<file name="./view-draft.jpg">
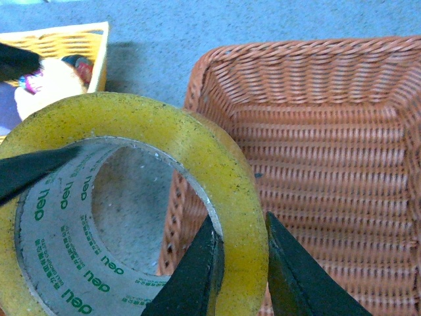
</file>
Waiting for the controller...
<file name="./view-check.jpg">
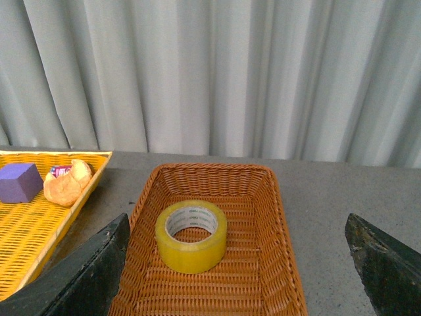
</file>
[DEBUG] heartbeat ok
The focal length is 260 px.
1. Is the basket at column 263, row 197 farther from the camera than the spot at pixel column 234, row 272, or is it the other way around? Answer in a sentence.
Given the basket at column 263, row 197 and the spot at pixel column 234, row 272, the farther one from the lens is the basket at column 263, row 197.
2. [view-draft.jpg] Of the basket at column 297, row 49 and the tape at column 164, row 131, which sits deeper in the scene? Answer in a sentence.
Of the basket at column 297, row 49 and the tape at column 164, row 131, the more distant from the viewpoint is the basket.
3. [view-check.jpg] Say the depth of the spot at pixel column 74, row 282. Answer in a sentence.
The estimated depth of the spot at pixel column 74, row 282 from the camera is 6.6 cm.
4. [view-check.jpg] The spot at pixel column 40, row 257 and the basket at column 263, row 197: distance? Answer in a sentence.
The estimated distance from the basket at column 263, row 197 to the spot at pixel column 40, row 257 is 36.1 cm.
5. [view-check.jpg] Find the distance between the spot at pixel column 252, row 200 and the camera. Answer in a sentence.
The distance between the camera and the spot at pixel column 252, row 200 comes out to 52.5 cm.
